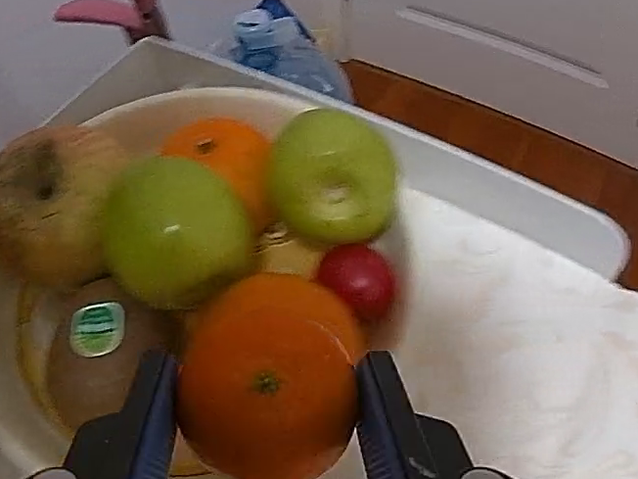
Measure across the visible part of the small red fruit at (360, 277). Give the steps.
Real size ≈ 3.2 cm
Endpoints: (329, 250), (392, 306)
Size in the image = √((392 - 329)² + (306 - 250)²) = 84 px
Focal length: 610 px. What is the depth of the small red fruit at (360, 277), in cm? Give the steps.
Distance = focal length · real size / size in the image = 610 · 3.2 / 84 = 23.2 cm
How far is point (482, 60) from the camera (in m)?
1.200
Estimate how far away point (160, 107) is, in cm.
30.1
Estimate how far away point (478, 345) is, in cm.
22.8
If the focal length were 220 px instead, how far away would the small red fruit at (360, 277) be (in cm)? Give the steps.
Distance = focal length · real size / size in the image = 220 · 3.2 / 84 = 8.4 cm
